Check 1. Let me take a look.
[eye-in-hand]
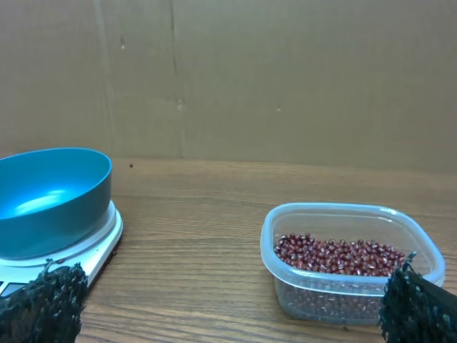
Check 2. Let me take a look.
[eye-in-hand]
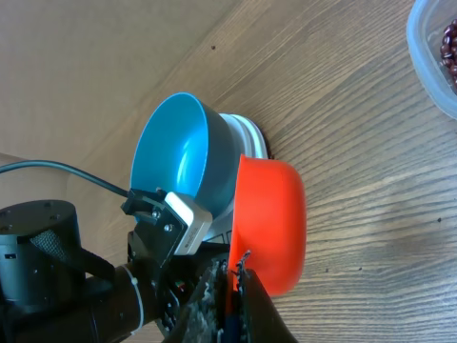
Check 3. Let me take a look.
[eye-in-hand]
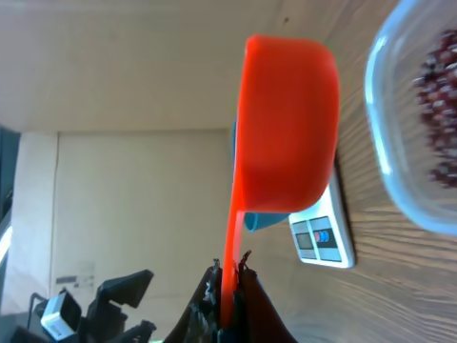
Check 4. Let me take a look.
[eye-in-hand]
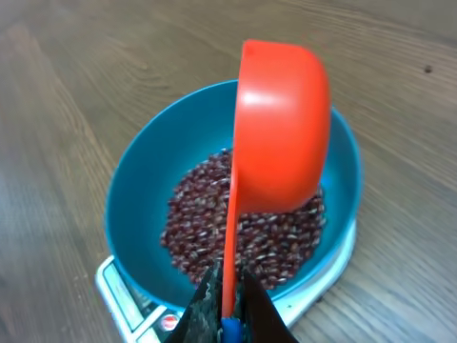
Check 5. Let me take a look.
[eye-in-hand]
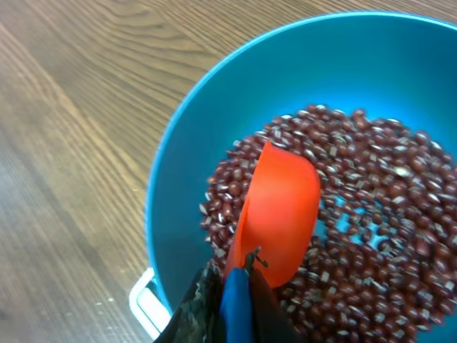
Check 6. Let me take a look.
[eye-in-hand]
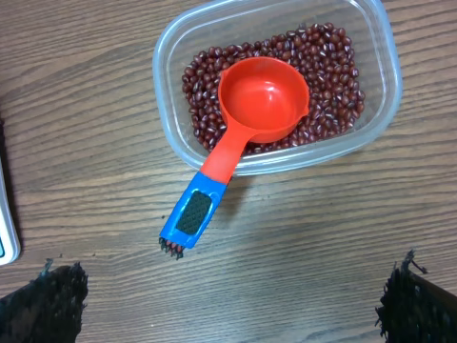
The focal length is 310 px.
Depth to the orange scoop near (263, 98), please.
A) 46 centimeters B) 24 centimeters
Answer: B
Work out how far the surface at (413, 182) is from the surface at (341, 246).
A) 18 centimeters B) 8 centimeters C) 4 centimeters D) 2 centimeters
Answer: B
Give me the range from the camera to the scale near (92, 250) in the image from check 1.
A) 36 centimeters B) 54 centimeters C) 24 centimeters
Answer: A
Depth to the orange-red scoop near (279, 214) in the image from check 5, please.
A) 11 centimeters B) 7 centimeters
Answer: A
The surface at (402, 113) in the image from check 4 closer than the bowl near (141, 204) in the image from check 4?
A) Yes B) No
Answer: B
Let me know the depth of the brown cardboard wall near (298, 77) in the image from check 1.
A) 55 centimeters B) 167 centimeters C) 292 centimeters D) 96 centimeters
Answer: A
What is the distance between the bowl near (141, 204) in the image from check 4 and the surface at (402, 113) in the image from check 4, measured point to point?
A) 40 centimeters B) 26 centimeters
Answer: B
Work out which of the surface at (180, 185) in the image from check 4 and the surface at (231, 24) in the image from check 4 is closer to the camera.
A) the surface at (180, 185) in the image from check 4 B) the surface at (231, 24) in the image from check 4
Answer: A
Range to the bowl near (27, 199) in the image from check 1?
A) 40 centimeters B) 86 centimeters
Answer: A
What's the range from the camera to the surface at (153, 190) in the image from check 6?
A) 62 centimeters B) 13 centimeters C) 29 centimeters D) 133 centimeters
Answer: C
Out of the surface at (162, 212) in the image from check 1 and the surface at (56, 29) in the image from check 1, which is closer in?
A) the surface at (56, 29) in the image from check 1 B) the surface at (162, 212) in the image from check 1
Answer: B
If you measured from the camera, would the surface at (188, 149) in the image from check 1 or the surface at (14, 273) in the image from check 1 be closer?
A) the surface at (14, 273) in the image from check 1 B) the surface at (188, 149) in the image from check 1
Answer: A
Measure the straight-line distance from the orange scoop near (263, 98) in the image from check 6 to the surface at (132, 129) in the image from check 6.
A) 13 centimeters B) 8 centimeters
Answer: A
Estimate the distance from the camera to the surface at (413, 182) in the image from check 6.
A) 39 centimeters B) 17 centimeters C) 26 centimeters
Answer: C
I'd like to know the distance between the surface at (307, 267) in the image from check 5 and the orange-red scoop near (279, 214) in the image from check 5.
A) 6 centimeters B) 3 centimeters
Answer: A
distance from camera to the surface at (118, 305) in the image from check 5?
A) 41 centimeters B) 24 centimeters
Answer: B
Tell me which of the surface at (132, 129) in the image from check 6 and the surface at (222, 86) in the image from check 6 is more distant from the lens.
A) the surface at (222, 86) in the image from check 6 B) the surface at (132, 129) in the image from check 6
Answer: B
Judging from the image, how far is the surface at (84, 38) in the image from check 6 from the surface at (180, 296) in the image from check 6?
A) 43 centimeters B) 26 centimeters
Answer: B
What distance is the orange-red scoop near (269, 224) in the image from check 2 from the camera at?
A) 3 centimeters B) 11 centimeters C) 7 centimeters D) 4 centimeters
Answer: B
